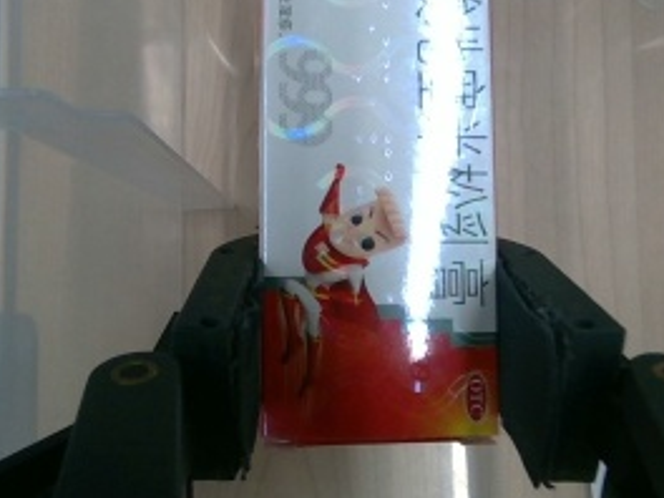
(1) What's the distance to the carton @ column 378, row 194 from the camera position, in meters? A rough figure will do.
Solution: around 0.09 m
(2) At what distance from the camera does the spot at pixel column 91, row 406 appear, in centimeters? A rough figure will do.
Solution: around 6 cm
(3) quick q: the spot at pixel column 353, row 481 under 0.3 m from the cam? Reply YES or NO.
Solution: YES
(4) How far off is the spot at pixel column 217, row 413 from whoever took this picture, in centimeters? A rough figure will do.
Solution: around 8 cm
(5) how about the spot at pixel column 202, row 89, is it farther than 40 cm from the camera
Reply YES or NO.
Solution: NO
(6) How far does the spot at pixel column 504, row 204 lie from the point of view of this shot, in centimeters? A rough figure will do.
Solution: around 16 cm
